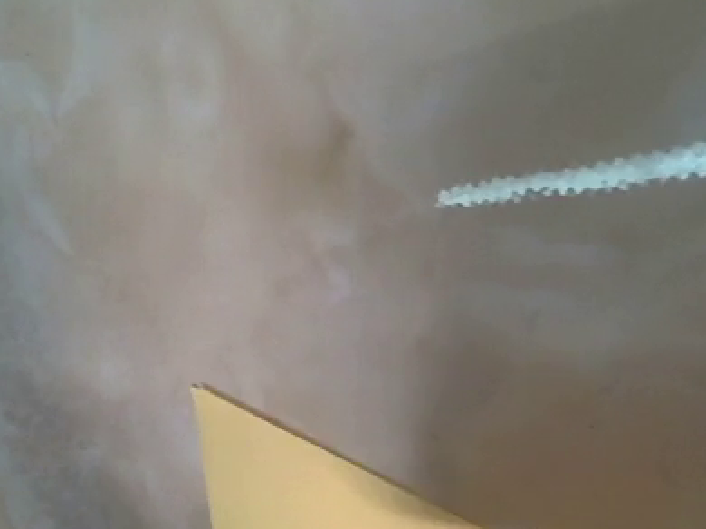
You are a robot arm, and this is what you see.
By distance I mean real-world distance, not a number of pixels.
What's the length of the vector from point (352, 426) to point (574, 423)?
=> About 1.4 inches.
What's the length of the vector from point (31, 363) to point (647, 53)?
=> About 6.2 inches.
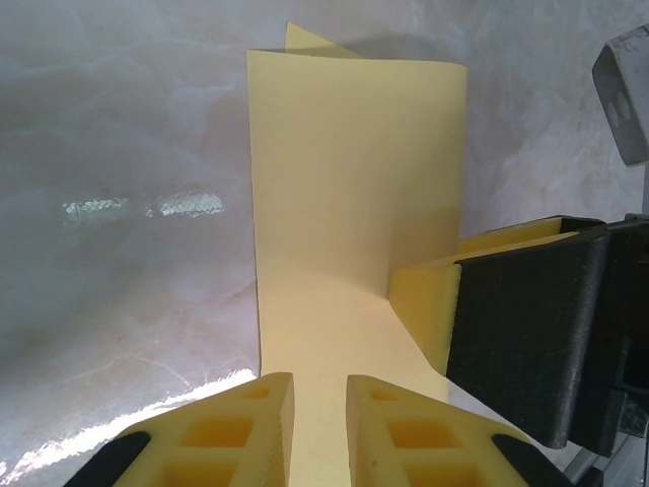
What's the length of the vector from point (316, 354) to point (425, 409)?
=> About 3.7 inches.
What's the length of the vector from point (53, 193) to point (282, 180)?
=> About 2.8 inches.
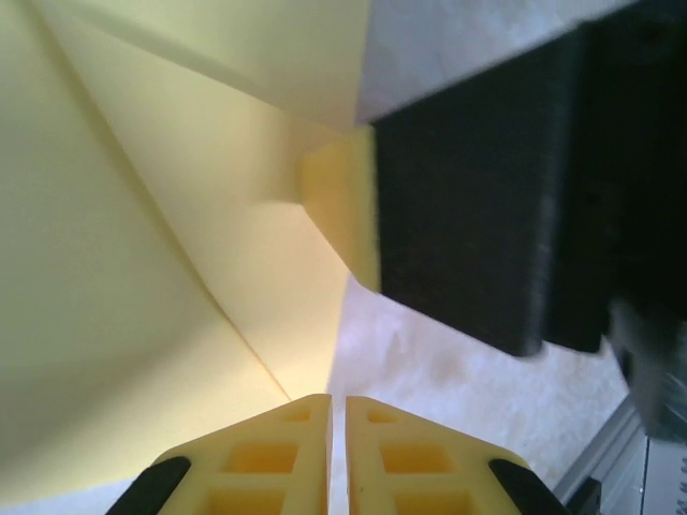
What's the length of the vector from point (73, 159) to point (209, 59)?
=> About 1.6 inches.
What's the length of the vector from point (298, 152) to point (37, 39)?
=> About 2.6 inches.
